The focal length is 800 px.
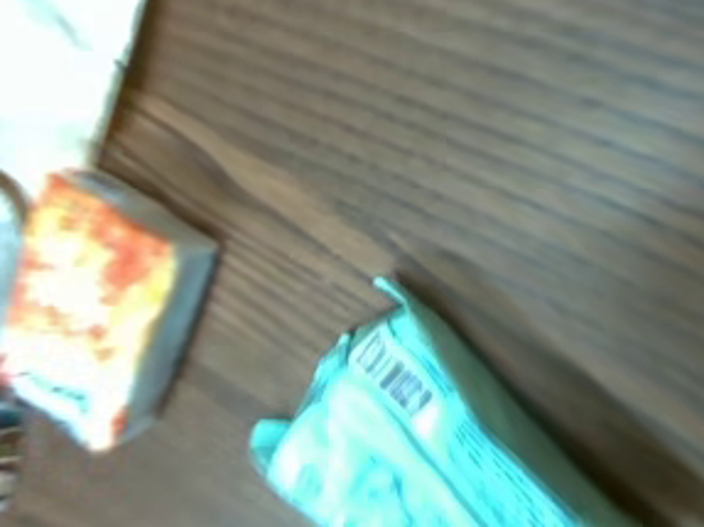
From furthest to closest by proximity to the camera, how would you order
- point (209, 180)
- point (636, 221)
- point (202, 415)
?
point (202, 415), point (209, 180), point (636, 221)

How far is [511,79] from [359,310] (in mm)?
79

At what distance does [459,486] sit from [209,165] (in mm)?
121

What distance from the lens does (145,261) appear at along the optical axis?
232 millimetres

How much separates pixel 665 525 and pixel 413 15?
6.02 inches

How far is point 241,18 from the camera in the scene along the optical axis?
0.766ft

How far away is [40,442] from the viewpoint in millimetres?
307

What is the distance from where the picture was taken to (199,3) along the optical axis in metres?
0.239

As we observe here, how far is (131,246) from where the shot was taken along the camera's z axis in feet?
0.768

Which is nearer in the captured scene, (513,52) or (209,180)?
(513,52)

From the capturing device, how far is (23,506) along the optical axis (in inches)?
12.60

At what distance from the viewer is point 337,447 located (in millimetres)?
215

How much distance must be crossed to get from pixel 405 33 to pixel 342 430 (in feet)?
0.350

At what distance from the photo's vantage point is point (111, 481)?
0.969 feet

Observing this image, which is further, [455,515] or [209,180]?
[209,180]

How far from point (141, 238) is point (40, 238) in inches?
1.37

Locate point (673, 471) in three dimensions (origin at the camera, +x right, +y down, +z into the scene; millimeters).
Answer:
(86, 56, 202)

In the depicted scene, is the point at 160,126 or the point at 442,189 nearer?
the point at 442,189

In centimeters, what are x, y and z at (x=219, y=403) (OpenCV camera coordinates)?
(-4.3, 4.6, 26.5)

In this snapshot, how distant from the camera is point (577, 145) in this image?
19.8 centimetres

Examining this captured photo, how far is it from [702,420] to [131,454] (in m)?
0.194

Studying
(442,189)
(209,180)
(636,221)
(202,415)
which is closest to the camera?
(636,221)

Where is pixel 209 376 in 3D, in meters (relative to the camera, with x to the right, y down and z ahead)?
(-0.046, 0.037, 0.265)
